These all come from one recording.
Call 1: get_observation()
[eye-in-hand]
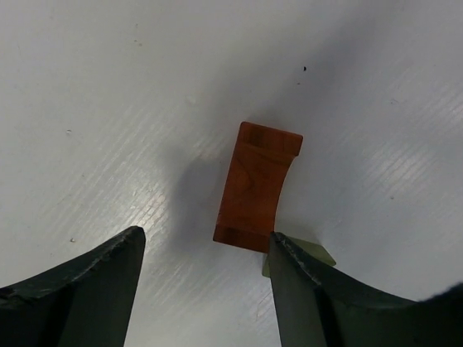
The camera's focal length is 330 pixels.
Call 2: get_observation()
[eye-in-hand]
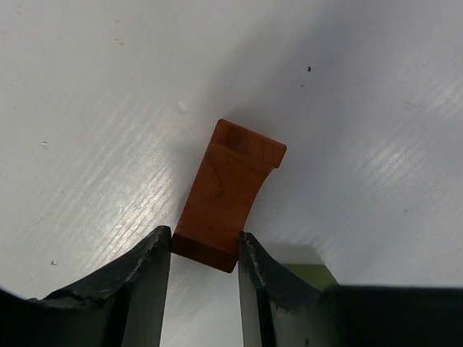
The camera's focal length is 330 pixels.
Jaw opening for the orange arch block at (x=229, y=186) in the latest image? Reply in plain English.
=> The orange arch block at (x=229, y=186) in the latest image: about 2.9 centimeters.
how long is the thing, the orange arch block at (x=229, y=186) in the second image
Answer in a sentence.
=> I'd put the orange arch block at (x=229, y=186) in the second image at 6.3 centimeters.
